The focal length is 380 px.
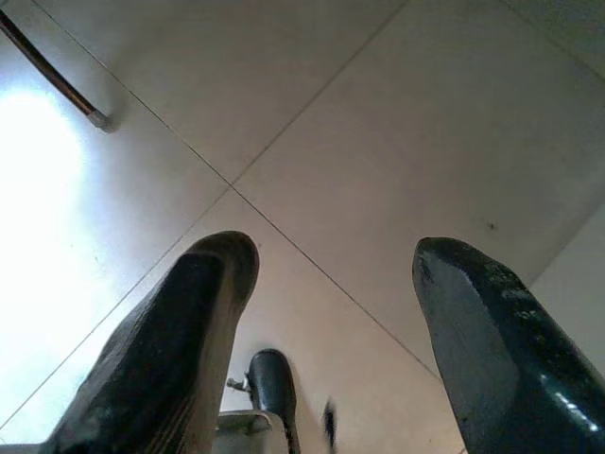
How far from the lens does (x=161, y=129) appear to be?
27.39 inches

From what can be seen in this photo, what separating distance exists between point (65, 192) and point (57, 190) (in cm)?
1.7

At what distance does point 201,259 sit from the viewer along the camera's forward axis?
0.243 ft

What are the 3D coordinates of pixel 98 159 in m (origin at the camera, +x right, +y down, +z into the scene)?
(-0.374, -0.117, 0.689)

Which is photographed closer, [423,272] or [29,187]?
[423,272]

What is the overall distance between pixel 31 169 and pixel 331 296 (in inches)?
23.21

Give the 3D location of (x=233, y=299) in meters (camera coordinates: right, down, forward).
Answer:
(-0.016, 0.017, 0.085)

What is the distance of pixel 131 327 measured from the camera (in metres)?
0.061

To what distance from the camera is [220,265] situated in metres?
0.075

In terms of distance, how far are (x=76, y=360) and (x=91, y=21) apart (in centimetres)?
63.8

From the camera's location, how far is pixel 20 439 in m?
0.619

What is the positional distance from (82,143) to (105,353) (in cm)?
75.6

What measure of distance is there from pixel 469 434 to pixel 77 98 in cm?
77.2

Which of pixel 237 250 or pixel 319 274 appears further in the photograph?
pixel 319 274

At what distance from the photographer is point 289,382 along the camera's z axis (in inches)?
23.75

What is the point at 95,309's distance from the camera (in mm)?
651

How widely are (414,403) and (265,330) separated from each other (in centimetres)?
27.4

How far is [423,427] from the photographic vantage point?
625mm

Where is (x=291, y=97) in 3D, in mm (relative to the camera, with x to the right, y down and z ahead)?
(-25, -232, 704)

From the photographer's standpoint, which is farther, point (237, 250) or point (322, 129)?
point (322, 129)

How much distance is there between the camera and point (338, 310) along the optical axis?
0.645 m
